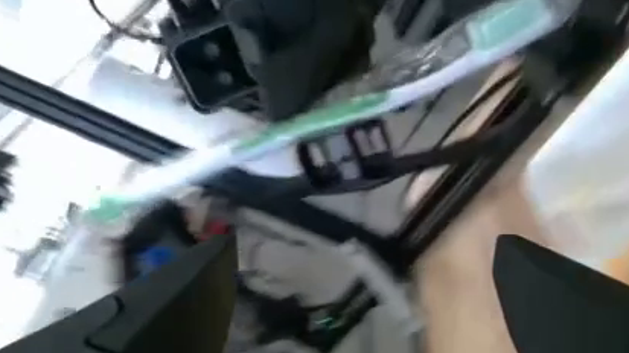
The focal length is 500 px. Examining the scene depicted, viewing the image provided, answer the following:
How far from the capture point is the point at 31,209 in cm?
310.8

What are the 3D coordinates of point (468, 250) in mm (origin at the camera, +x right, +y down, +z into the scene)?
(189, 90, 607)

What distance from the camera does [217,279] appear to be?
0.091m

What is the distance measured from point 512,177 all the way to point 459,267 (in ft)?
0.416

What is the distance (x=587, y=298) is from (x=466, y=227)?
1.902 feet

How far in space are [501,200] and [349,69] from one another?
418 mm

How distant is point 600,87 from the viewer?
15.26 inches

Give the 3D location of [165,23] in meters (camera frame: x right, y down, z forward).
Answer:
(-0.082, -0.084, 0.272)

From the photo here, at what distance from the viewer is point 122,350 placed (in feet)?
0.194

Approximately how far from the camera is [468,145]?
609 mm

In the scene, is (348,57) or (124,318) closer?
(124,318)

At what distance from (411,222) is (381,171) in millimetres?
458

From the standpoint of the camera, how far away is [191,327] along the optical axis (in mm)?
80

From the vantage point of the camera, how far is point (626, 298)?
73 mm

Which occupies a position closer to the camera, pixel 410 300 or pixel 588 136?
pixel 588 136

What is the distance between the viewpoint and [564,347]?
0.080 metres

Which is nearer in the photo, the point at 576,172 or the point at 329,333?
the point at 576,172
